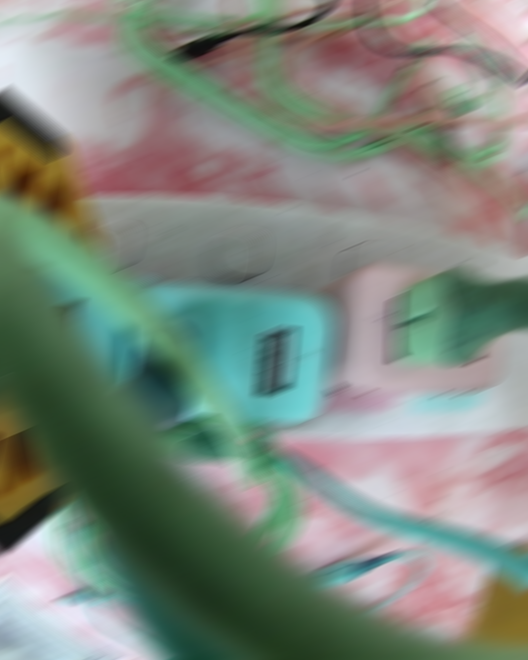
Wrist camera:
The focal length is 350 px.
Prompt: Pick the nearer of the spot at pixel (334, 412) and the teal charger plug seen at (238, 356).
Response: the teal charger plug seen at (238, 356)

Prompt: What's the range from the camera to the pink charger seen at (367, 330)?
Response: 66 mm

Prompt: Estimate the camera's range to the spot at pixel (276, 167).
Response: 134 mm

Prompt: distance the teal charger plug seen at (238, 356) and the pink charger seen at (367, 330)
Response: 25 mm

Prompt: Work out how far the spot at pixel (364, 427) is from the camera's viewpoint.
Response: 115 mm

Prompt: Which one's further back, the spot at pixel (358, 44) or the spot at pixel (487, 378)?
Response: the spot at pixel (358, 44)

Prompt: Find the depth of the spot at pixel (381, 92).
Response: 133 mm

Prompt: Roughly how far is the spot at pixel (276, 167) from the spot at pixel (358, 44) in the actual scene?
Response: 91 mm

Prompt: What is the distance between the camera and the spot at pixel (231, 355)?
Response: 64 mm

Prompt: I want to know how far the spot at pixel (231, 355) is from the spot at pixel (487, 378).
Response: 64 mm

